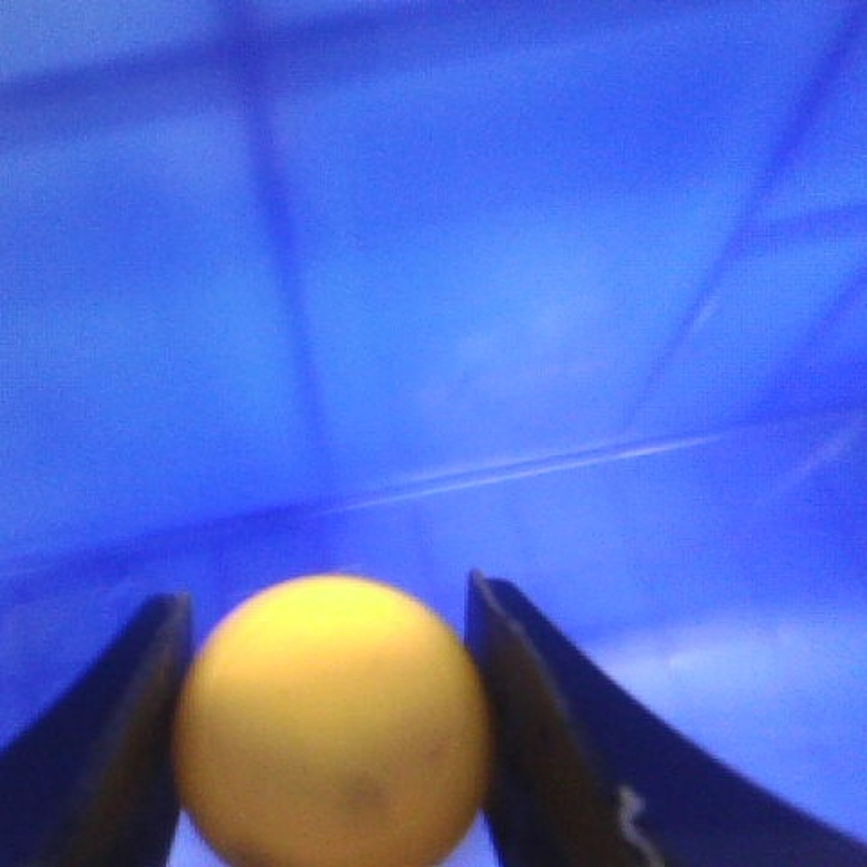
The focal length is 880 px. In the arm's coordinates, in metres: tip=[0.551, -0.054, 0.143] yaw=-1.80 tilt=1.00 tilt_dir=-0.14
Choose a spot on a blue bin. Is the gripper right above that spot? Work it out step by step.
Blue bin: pixel (320, 271)
Where the gripper would land: (329, 654)
Error right in the image ≈ 0.005 m
Error up in the image ≈ 0.041 m
Image right, in the arm's axes = (cos(yaw), sin(yaw)) = (cos(-1.80), sin(-1.80)) = (-0.227, -0.974)
Image up, in the arm's axes = (-sin(yaw), cos(yaw)) = (0.974, -0.227)
Move = error right · image right + error up · image up = 0.005 · (-0.227, -0.974) + 0.041 · (0.974, -0.227) = (0.039, -0.014) m
Goal = tip + move = (0.551, -0.054) + (0.039, -0.014) = (0.590, -0.068) m
Length of the move = √(0.039² + (-0.014)²) = 0.041 m
Lined up (within 0.02 m)? 0.041 ≥ 0.02, so no
